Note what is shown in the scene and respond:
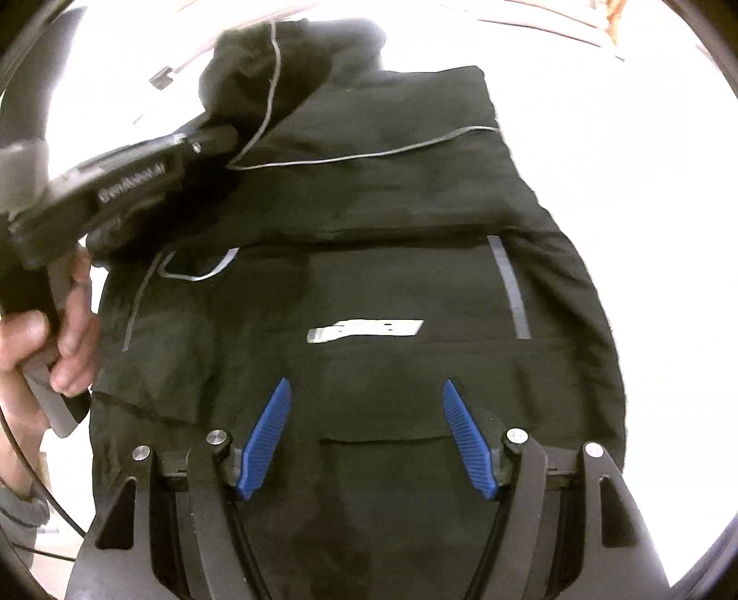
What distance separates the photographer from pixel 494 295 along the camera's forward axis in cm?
16.1

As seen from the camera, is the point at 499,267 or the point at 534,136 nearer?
the point at 499,267

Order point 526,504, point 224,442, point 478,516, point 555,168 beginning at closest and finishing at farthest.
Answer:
point 526,504
point 224,442
point 478,516
point 555,168

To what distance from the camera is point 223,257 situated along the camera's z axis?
8.44 inches

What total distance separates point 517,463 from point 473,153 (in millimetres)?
201

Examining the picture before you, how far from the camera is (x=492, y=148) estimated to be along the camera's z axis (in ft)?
0.584

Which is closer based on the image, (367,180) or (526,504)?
(526,504)

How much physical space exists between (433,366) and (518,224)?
0.351 feet

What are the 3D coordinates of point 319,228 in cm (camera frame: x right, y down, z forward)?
(-3.4, -5.7, 19.7)

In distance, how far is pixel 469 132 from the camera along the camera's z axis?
0.187 meters

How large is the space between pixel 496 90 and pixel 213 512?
0.444m

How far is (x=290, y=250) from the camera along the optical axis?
0.202 meters

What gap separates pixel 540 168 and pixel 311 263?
229mm

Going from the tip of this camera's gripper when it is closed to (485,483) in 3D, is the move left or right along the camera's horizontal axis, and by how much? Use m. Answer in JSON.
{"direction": "right", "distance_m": 0.031}

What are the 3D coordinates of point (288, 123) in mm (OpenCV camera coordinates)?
(-78, -184, 234)

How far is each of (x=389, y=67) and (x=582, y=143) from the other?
29.5 cm

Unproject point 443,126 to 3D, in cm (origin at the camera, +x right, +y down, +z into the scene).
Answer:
(6.3, -14.8, 19.4)

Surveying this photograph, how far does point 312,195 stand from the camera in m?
0.207

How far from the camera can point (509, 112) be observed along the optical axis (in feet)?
0.801

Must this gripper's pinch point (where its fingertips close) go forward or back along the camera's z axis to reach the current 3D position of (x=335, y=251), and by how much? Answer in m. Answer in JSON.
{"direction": "forward", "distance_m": 0.064}

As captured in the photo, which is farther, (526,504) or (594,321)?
(594,321)

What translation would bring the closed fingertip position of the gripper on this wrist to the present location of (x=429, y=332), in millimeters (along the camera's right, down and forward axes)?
(34, -22, 29)

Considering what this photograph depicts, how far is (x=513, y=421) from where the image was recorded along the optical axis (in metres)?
0.131

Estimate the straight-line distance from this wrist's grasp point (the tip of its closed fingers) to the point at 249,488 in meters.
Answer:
0.078

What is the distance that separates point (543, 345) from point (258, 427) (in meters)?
0.157

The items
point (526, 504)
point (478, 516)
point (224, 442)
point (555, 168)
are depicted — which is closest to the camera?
point (526, 504)

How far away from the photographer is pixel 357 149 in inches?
8.03
